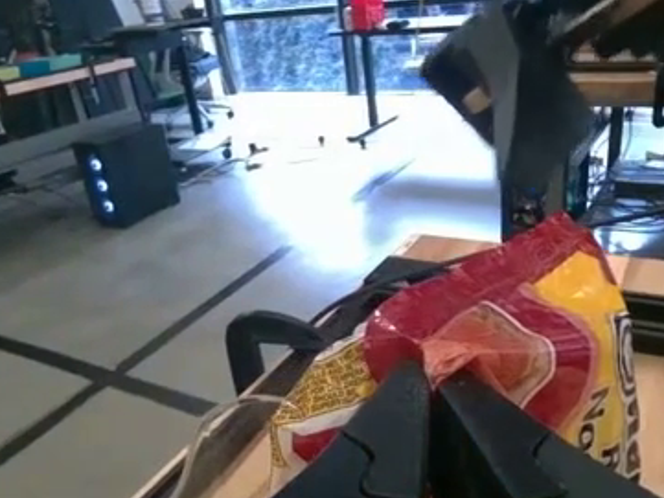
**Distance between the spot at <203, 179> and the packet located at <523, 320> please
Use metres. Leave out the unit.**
4.180

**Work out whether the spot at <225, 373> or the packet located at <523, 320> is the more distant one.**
spot at <225, 373>

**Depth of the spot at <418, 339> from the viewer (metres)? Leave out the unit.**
0.108

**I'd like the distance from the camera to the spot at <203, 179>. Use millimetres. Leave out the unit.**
4166

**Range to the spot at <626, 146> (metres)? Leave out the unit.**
2.755

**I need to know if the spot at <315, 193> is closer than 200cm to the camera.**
no

